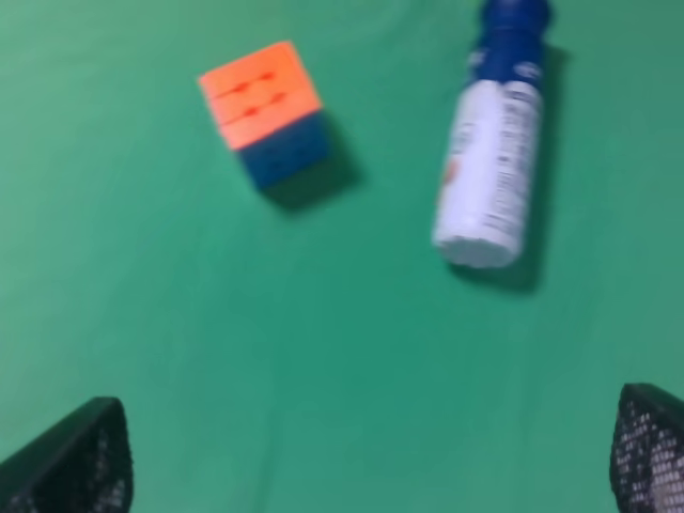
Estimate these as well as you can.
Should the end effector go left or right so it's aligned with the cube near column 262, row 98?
left
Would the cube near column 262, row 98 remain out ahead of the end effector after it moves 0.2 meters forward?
yes
